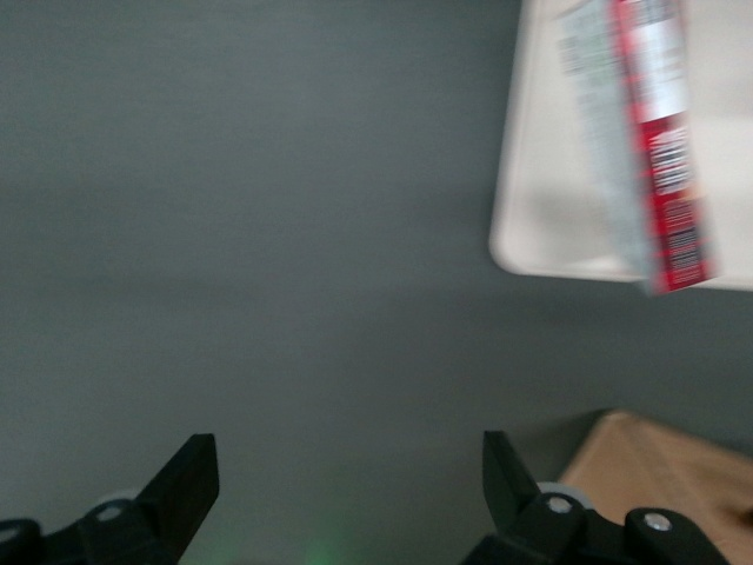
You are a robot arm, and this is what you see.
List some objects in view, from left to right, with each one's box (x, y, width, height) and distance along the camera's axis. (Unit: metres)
white plastic tray: [491, 0, 262, 290], 0.419 m
brown wooden board: [560, 411, 193, 154], 0.492 m

